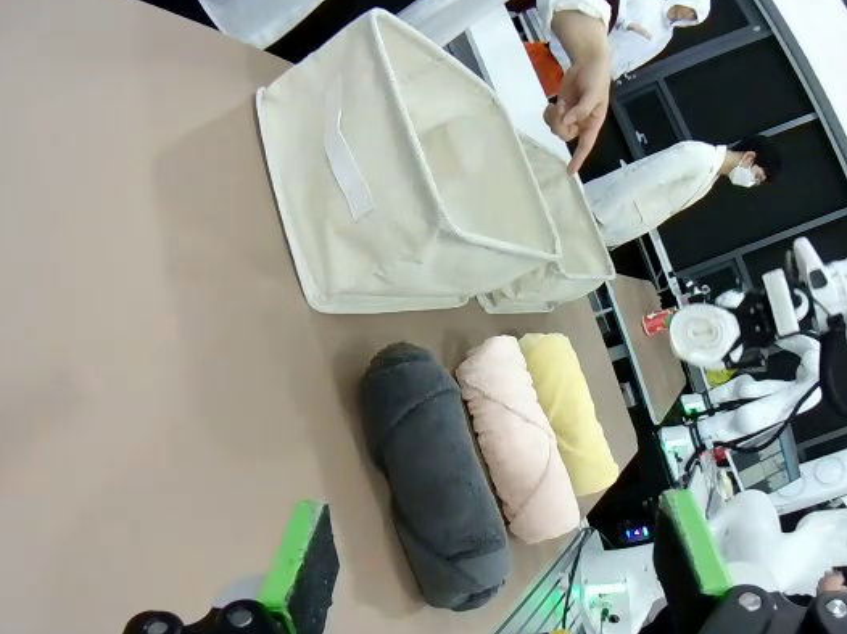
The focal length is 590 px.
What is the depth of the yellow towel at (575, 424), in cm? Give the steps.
Physical span ≈ 21.3 cm
Edges: (541, 334), (599, 489)
Span in pixels = √((599 - 541)² + (489 - 334)²) = 165 px
Depth = focal length × physical span / span in pixels = 590 × 21.3 / 165 = 76.2 cm
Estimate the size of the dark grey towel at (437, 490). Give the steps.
Physical span ≈ 21.3 cm
Edges: (390, 346), (476, 605)
Span in pixels = √((476 - 390)² + (605 - 346)²) = 273 px
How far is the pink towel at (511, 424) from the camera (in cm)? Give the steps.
Physical span ≈ 20.8 cm
Edges: (483, 344), (552, 537)
Span in pixels = √((552 - 483)² + (537 - 344)²) = 205 px
Depth = focal length × physical span / span in pixels = 590 × 20.8 / 205 = 59.9 cm
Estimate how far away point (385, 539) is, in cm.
42.9
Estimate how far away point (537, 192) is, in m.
0.65
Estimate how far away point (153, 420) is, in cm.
28.9
